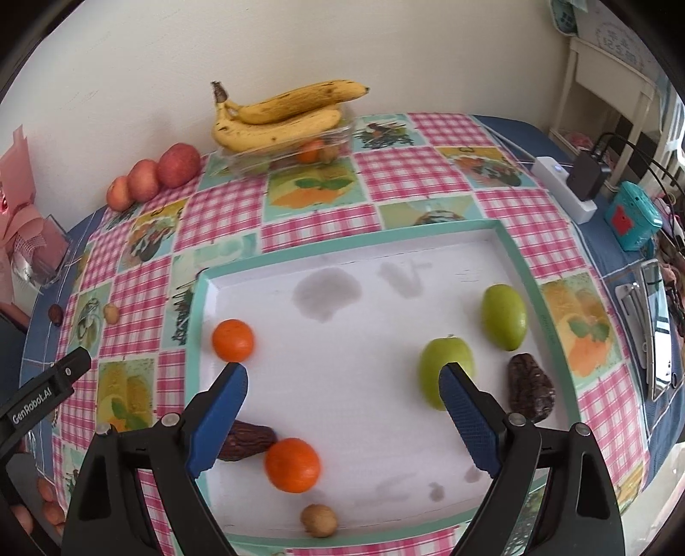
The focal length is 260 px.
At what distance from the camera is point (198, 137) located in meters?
0.370

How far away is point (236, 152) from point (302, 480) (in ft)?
1.129

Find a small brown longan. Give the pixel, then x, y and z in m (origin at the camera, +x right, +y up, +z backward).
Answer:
(319, 519), at (-0.015, -0.147, -0.124)

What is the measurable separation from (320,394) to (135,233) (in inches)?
14.70

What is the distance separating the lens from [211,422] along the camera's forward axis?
7.1 cm

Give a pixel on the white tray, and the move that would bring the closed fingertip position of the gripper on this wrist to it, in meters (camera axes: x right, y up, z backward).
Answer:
(357, 371), offset (0.011, -0.022, -0.064)

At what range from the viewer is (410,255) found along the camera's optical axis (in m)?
0.238

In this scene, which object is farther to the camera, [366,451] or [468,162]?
[468,162]

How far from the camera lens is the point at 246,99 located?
0.336m

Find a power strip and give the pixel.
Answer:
[565,187]

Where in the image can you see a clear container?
(292, 153)

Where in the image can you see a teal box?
(632,217)

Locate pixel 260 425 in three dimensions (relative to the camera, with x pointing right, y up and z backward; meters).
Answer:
(-0.063, -0.102, -0.179)

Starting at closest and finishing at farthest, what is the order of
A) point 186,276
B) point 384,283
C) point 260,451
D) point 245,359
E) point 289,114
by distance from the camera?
point 260,451 < point 245,359 < point 384,283 < point 186,276 < point 289,114

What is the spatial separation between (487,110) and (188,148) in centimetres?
57.5

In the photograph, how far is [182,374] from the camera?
20.7 cm

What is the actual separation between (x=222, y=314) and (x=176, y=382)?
0.270 ft

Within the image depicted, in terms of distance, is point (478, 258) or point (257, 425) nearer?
point (257, 425)

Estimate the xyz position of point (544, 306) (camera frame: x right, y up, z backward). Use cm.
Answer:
(16.9, -1.0, -17.1)

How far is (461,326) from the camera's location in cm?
20.0

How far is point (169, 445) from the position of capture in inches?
2.16

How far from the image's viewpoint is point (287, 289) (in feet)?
0.768
